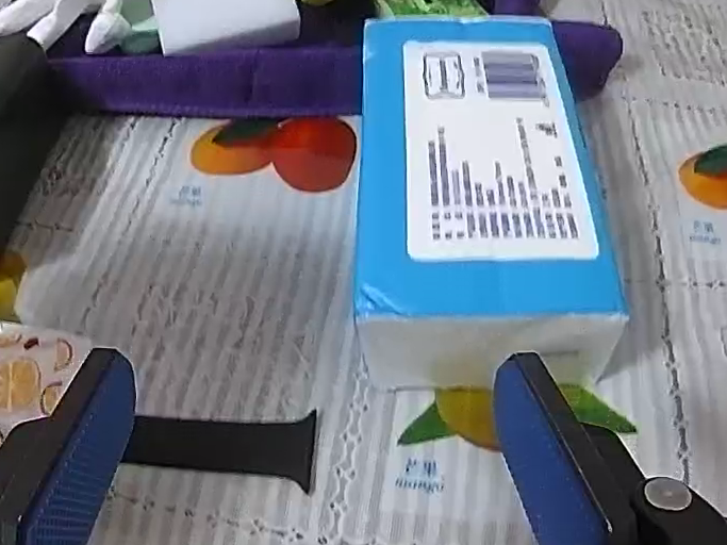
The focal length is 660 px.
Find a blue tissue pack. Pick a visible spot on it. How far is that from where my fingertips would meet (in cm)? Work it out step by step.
Where the fingertips would meet: at (320, 372), depth ≈ 12.9 cm
Blue tissue pack: at (481, 233), depth ≈ 20.9 cm
Ahead = object depth - fingertip depth = 20.9 - 12.9 = 8.0 cm
Right of the fingertips ≈ 5.3 cm
Down from the fingertips ≈ -2.3 cm
Straight-line distance = √(ahead² + right² + down²) = √(8.0² + 5.3² + (-2.3)²) = 9.9 cm
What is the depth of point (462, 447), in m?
0.22
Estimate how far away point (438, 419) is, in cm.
22.6
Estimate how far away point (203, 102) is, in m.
0.34
